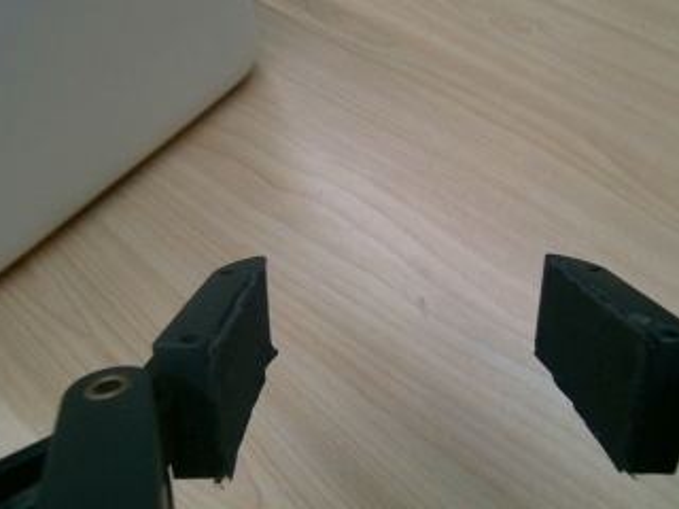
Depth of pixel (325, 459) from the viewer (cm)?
17.6 centimetres
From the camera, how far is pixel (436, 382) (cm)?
18.7 centimetres
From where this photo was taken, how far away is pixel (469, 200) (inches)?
9.0 inches
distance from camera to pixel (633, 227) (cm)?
21.7 centimetres
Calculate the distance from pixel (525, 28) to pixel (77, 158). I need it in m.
0.268 metres
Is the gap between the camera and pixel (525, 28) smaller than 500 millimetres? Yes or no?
yes
